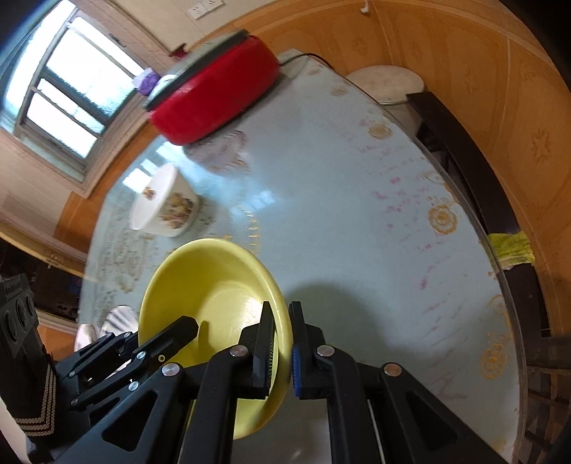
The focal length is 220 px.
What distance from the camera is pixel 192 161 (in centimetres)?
37.8

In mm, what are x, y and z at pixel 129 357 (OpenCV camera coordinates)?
(-112, 80, 118)

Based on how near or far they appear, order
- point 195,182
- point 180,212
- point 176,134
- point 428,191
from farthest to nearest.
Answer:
point 176,134, point 195,182, point 180,212, point 428,191

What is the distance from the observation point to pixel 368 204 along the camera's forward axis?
182 millimetres

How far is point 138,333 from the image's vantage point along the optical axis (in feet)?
0.41

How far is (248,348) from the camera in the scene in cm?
8.1

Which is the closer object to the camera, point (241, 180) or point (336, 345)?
point (336, 345)

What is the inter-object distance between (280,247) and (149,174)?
0.49 metres

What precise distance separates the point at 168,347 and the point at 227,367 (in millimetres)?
76

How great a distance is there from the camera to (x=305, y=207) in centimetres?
21.2

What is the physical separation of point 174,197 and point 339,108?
0.25 m

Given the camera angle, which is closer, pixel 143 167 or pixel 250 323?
pixel 250 323

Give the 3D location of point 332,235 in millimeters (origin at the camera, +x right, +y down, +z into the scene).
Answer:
(45, -11, 188)

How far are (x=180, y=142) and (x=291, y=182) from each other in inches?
12.63

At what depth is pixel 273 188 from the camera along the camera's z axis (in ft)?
0.80

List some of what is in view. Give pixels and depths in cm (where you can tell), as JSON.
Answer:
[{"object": "dark chair", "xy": [464, 160]}, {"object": "stool", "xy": [388, 83], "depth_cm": 78.8}, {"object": "glass-topped table", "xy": [339, 213]}]

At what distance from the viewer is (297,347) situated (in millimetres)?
82

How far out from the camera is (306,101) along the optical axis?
28.8 cm
